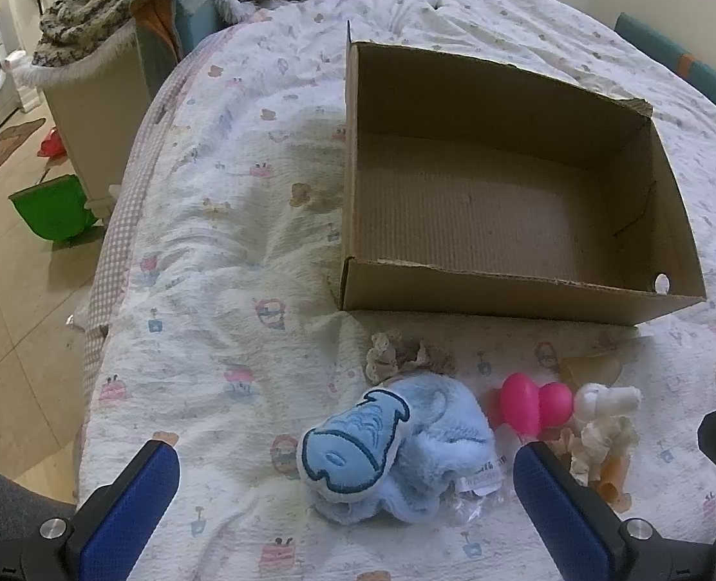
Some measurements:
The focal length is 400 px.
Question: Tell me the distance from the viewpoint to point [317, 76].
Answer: around 53.6 cm

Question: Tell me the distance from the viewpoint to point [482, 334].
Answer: around 28.3 cm

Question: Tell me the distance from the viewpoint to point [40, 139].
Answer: around 131.9 cm

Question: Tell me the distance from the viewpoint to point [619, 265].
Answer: around 33.8 cm

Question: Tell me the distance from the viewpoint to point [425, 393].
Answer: around 21.8 cm

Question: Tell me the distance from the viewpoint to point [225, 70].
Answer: around 42.4 cm

